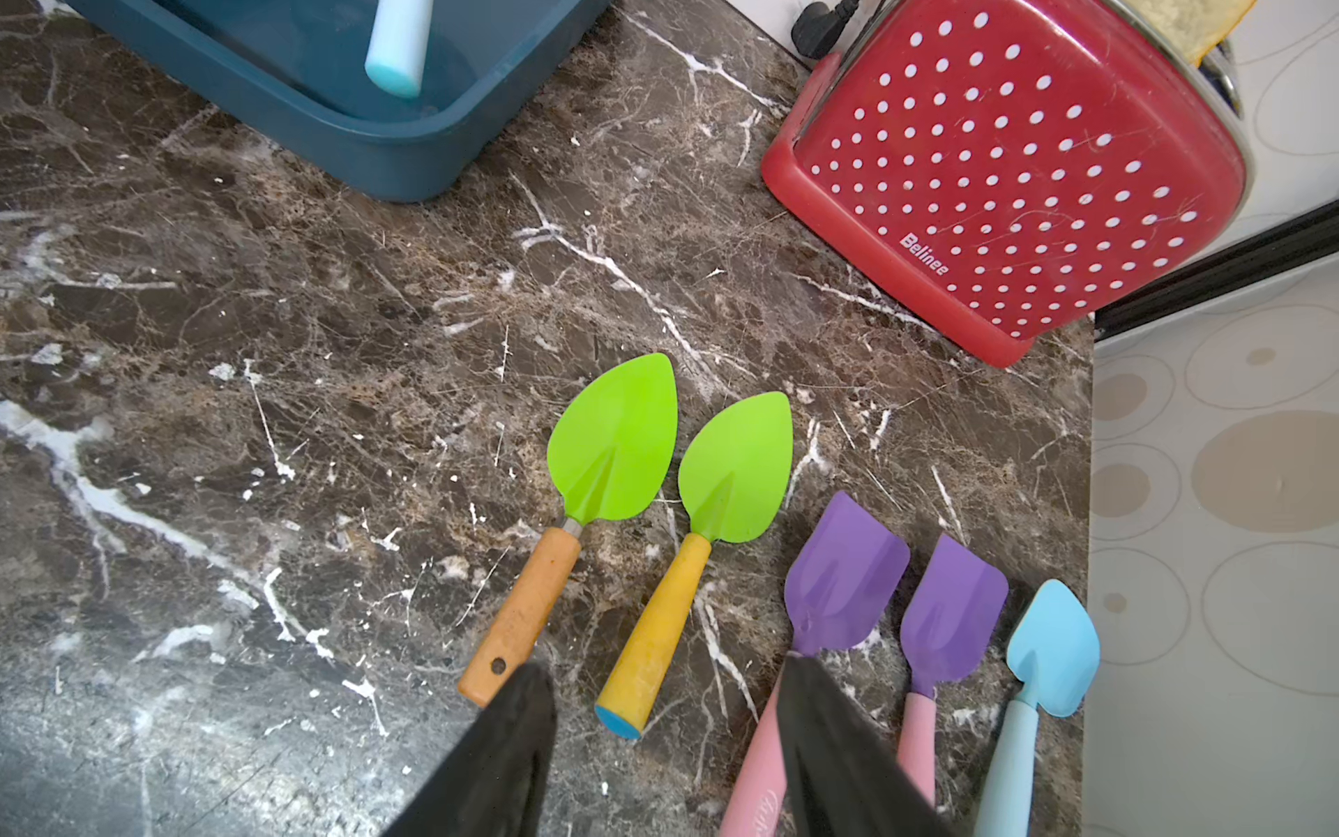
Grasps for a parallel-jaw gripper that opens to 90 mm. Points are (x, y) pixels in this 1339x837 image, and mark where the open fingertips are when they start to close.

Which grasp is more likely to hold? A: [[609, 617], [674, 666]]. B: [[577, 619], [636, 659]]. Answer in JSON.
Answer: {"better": "A", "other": "finger_hits_object"}

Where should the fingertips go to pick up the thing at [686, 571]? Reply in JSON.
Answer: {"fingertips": [[635, 578], [693, 622]]}

